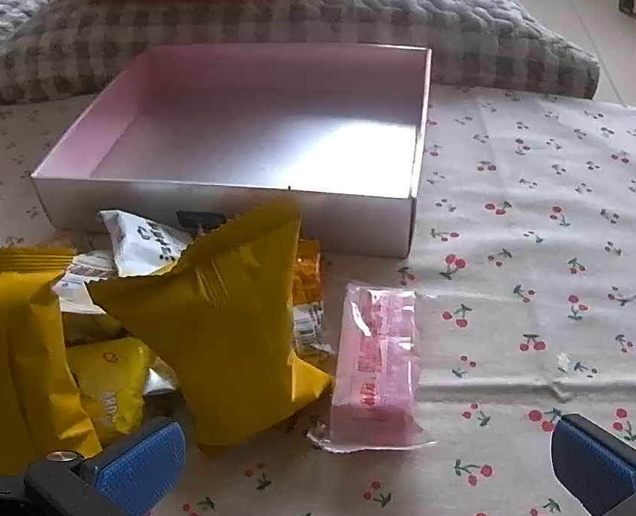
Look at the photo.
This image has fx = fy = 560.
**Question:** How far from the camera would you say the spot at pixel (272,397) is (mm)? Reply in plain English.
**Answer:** Relative to the camera, the spot at pixel (272,397) sits at a depth of 212 mm.

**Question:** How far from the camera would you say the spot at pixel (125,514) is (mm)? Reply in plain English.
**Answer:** Relative to the camera, the spot at pixel (125,514) sits at a depth of 70 mm.

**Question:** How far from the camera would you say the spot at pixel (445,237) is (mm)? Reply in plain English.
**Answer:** Relative to the camera, the spot at pixel (445,237) sits at a depth of 343 mm.

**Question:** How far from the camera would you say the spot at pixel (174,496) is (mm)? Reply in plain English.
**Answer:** Relative to the camera, the spot at pixel (174,496) sits at a depth of 233 mm.

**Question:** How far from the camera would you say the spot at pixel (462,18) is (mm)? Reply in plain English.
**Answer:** Relative to the camera, the spot at pixel (462,18) sits at a depth of 463 mm.

